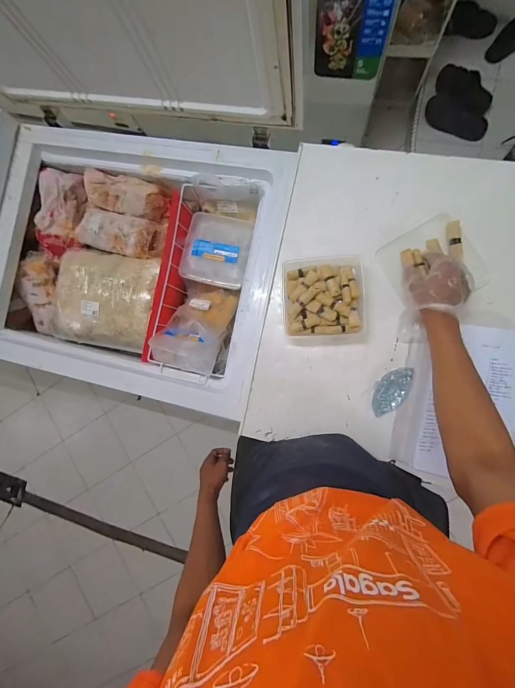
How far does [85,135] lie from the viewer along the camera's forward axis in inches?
34.88

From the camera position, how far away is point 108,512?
1.68 meters

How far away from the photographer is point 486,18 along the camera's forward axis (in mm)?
1195

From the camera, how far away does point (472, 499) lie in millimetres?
353

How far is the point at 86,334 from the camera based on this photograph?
919 millimetres

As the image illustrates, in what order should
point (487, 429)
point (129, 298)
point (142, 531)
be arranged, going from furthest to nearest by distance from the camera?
point (142, 531) > point (129, 298) > point (487, 429)

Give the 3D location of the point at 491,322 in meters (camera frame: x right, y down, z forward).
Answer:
(0.441, -0.040, 0.567)

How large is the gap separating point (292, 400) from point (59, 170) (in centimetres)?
98.8

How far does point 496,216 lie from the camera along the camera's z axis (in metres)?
0.59

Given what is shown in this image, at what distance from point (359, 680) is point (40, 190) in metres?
1.23

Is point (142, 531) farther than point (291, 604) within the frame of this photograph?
Yes

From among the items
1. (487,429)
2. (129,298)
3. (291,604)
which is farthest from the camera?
(129,298)

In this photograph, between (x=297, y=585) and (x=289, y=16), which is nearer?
(x=297, y=585)

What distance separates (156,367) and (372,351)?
55.4 cm

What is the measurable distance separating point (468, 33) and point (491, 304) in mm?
1396

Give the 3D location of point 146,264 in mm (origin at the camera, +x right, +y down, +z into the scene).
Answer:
(-328, -234, 890)

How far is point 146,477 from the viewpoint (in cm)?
176.4

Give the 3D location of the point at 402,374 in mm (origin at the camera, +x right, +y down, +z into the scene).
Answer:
(292, 60, 605)

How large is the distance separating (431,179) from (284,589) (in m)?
0.74

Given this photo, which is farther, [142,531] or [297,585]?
[142,531]

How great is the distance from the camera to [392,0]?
79.3 cm

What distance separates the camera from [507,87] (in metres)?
1.26
